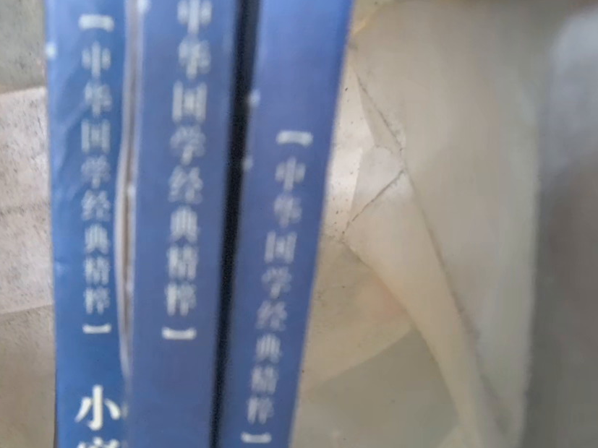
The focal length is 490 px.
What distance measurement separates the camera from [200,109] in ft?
0.167

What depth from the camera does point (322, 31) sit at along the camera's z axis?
0.056m

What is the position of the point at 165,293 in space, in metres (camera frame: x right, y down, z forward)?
(-0.014, 0.007, 0.049)

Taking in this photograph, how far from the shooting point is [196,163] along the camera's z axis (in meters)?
0.050

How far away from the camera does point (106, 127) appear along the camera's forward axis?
0.049 m

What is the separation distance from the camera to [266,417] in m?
0.055

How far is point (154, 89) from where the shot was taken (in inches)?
1.94

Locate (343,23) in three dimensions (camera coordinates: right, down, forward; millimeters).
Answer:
(4, -19, 57)

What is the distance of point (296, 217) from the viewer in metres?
0.055

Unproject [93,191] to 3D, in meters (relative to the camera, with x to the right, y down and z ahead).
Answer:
(-0.022, -0.004, 0.049)

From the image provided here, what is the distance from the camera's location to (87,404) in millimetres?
50

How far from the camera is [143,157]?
0.158ft
